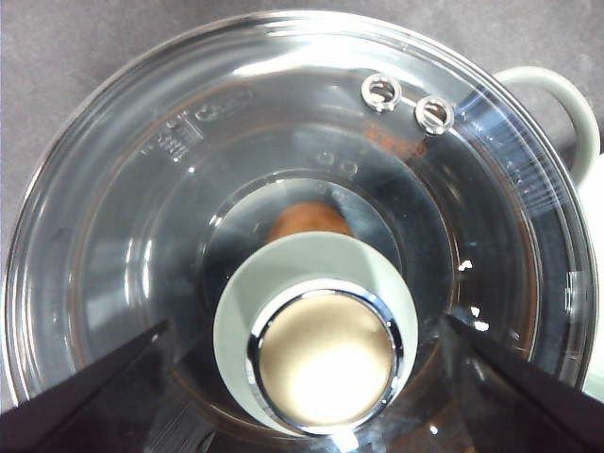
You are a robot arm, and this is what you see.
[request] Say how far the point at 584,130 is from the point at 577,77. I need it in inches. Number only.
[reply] 6
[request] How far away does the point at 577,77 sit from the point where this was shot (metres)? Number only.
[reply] 0.33
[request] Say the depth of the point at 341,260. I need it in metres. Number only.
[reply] 0.13
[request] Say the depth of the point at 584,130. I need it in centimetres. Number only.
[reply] 20
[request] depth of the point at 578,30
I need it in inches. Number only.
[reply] 13
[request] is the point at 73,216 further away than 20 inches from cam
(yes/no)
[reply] No.
